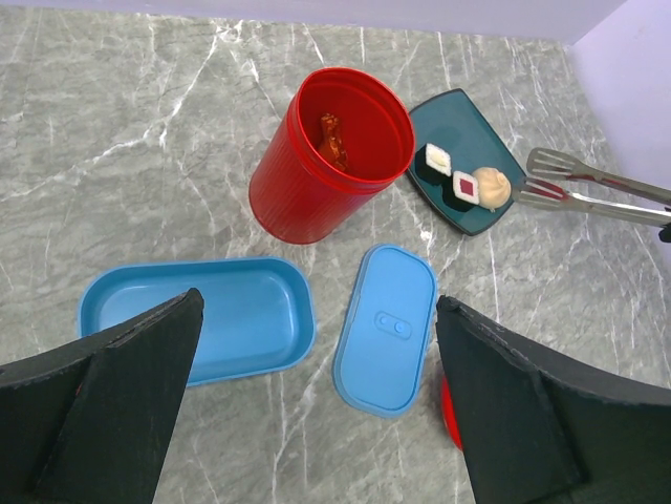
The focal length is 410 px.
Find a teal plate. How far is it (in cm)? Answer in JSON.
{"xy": [461, 120], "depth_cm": 58.6}
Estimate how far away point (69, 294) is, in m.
0.343
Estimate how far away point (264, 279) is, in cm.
40.9
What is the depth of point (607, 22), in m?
0.776
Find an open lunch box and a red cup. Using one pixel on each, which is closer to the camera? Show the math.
Open lunch box: at (246, 317), depth ≈ 39.3 cm
Red cup: at (316, 201), depth ≈ 34.6 cm
Depths: 34.6 < 39.3
Answer: red cup
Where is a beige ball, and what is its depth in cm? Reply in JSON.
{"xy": [492, 188], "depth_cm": 53.4}
